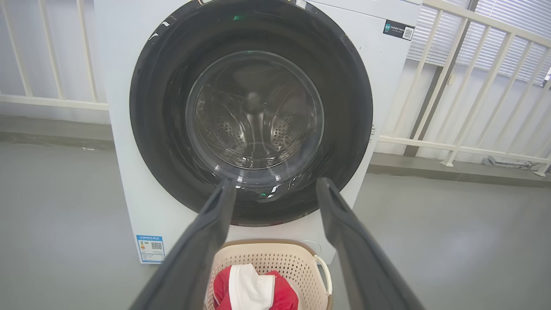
<question>Give an estimate of the distance between the steel drum near (253, 125) and pixel (261, 81). (in mm)</question>
<answer>~105 millimeters</answer>
<question>What distance separates pixel (42, 124) from the camera in mm?</question>
<answer>~1300 millimeters</answer>
<question>how far apart pixel (317, 116) and pixel (64, 183)
(in mm)</question>
<answer>~1206 millimeters</answer>
